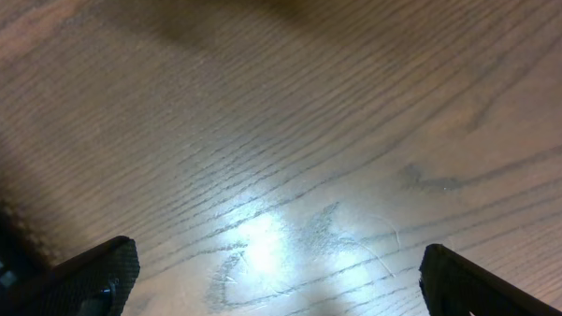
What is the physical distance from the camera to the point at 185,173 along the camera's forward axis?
20.3 cm

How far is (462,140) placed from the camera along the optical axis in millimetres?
204

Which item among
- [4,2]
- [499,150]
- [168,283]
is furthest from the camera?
[168,283]

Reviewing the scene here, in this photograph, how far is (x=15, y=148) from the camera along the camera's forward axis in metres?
0.194

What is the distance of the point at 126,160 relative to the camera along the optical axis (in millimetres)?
199

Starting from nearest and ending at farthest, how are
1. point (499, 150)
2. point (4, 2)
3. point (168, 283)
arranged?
point (4, 2), point (499, 150), point (168, 283)

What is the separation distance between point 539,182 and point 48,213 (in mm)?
345

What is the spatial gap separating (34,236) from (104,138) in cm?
9.4

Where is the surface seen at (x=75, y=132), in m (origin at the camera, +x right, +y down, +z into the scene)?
(-0.133, -0.017, 0.192)

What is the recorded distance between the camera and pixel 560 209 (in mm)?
222

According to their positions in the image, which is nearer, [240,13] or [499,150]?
[240,13]

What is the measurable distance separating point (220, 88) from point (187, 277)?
0.143 metres

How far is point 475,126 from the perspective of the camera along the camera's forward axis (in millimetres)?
201

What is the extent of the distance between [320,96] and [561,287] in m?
0.246

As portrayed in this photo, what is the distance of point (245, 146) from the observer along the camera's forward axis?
0.654 ft

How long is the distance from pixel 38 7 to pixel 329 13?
169 millimetres

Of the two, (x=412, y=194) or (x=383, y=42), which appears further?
(x=412, y=194)

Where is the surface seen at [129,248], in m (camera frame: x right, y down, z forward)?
(-0.049, 0.029, 0.097)

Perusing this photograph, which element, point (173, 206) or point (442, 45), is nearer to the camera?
point (442, 45)

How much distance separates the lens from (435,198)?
8.49 inches

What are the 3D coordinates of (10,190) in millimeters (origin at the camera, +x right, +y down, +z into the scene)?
(-184, 22, 202)

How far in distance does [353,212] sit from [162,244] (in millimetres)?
140

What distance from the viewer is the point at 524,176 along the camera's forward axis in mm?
213
